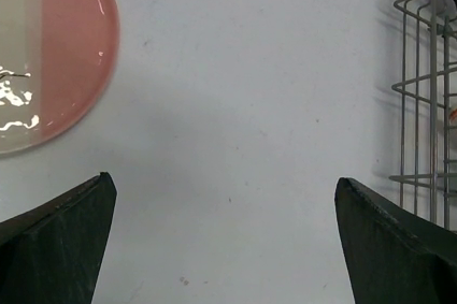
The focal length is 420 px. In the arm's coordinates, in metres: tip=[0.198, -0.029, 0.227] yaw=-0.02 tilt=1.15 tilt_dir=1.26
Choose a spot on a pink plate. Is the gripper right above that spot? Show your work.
Pink plate: at (5, 25)
Going straight down, the gripper lands at: (84, 196)
Offset right in the image ≈ -0.068 m
Offset up in the image ≈ 0.124 m
Image right, in the arm's axes = (cos(yaw), sin(yaw)) = (cos(-0.02), sin(-0.02)) = (1.000, -0.020)
Image up, in the arm's axes = (-sin(yaw), cos(yaw)) = (0.020, 1.000)
Move = offset right × image right + offset up × image up = -0.068 × (1.000, -0.020) + 0.124 × (0.020, 1.000) = (-0.066, 0.125) m
Goal = tip + move = (0.198, -0.029) + (-0.066, 0.125) = (0.132, 0.096) m
Length of the move = √((-0.066)² + 0.125²) = 0.141 m
Lined up (within 0.02 m)? 0.141 ≥ 0.02, so no
